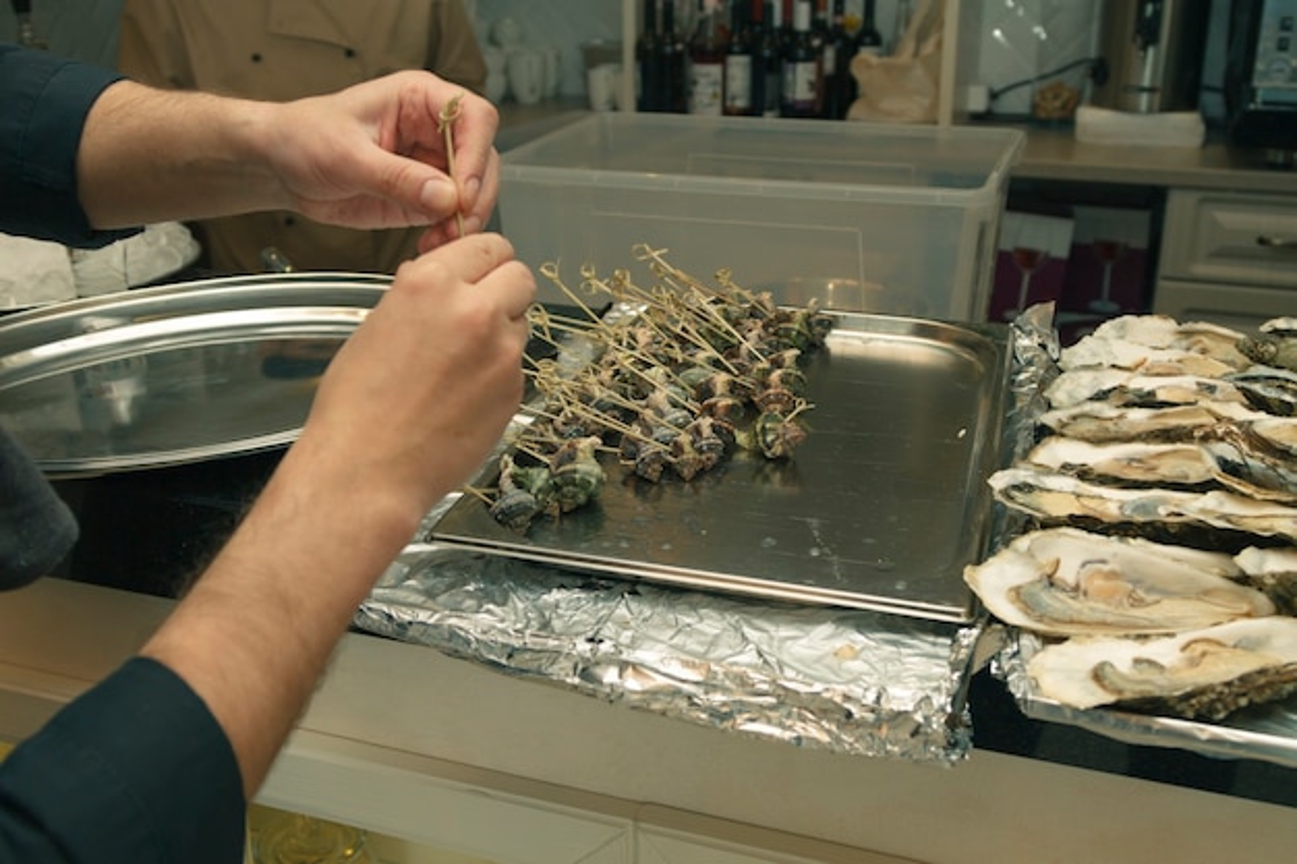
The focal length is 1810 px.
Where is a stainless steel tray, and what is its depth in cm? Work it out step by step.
Pixel: (817, 500)
Edge pixels: (427, 537), (999, 434)
Apparent size = √((999 - 427)² + (537 - 434)²) = 581 px
True size ≈ 34.1 cm
Depth = focal length · true size / apparent size = 1810 · 34.1 / 581 = 106.2 cm
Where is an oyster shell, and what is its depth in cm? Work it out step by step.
Pixel: (1109, 587)
Edge pixels: (964, 579), (1271, 603)
Apparent size = √((1271 - 964)² + (603 - 579)²) = 308 px
True size ≈ 16.0 cm
Depth = focal length · true size / apparent size = 1810 · 16.0 / 308 = 94.0 cm
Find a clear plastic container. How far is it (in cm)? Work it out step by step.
Pixel: (769, 206)
Edge pixels: (504, 189), (997, 222)
Apparent size = √((997 - 504)² + (222 - 189)²) = 494 px
True size ≈ 43.7 cm
Depth = focal length · true size / apparent size = 1810 · 43.7 / 494 = 160.1 cm
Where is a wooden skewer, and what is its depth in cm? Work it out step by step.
Pixel: (450, 144)
Edge pixels: (448, 102), (460, 235)
Apparent size = √((460 - 448)² + (235 - 102)²) = 134 px
True size ≈ 7.4 cm
Depth = focal length · true size / apparent size = 1810 · 7.4 / 134 = 100.0 cm
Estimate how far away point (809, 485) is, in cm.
108.0
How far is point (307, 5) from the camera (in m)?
2.014
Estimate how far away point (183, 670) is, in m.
0.755
